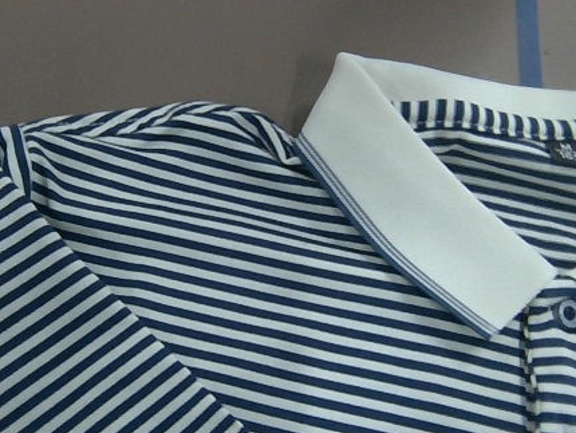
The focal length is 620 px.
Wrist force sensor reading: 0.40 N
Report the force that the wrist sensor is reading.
The wrist force sensor reads 0.40 N.

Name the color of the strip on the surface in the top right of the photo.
Blue.

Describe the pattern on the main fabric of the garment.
The fabric has dark navy and white stripes.

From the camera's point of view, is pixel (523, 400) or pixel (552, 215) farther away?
pixel (552, 215)

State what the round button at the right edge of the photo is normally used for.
It is normally used to fasten the front of the garment closed.

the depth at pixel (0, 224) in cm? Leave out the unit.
20.2

